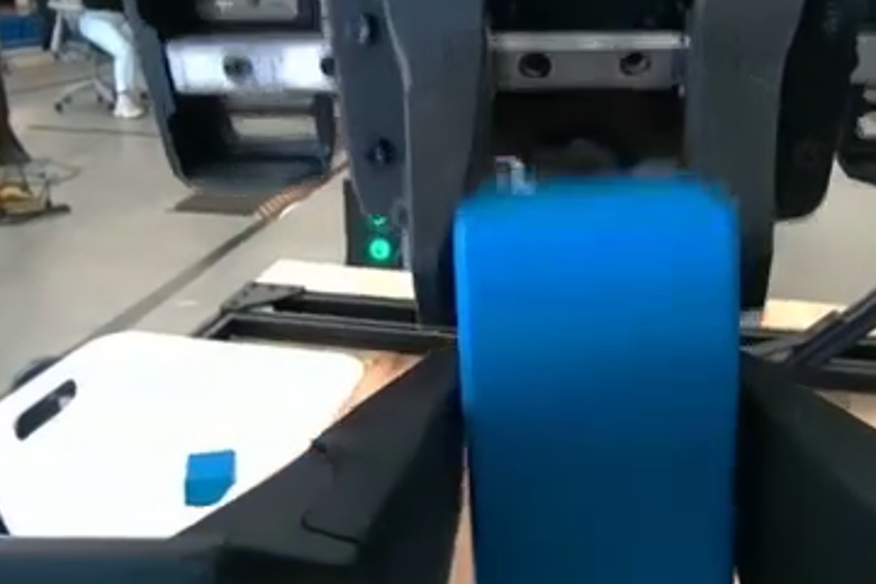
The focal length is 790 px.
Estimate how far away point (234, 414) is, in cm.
54.8
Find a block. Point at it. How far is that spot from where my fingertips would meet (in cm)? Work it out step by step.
Where the fingertips would meet: at (594, 388), depth ~ 11.0 cm
Block: at (594, 414), depth ~ 8.6 cm
Forward = object depth - fingertip depth = 8.6 - 11.0 = -2.4 cm
Right of the fingertips ~ -0.2 cm
Down from the fingertips ~ -0.1 cm
Straight-line distance = sqrt(forward**2 + right**2 + down**2) = sqrt((-2.4)**2 + (-0.2)**2 + (-0.1)**2) = 2.4 cm
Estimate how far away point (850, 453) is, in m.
0.074
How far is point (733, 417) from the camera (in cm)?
8.6
